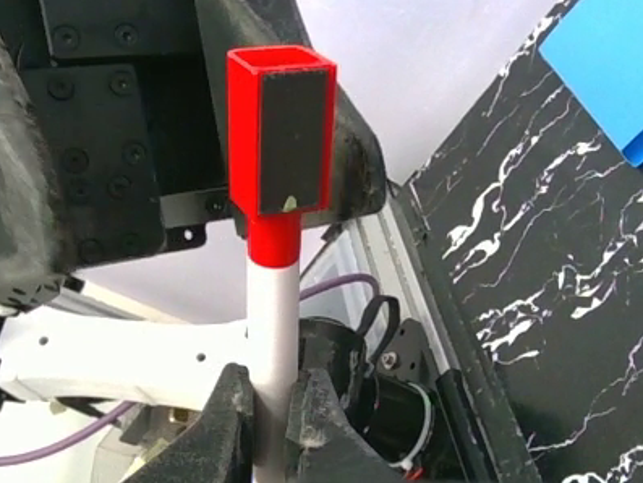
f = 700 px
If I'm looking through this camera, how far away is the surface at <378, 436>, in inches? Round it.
Around 19 inches.
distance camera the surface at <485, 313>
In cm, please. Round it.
52 centimetres or so.
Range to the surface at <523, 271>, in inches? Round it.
The surface at <523, 271> sits about 20 inches away.
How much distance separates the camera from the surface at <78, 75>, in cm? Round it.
About 18 centimetres.
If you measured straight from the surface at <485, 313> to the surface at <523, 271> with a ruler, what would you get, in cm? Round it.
It comes to 4 centimetres.
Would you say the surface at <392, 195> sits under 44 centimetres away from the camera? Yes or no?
No.
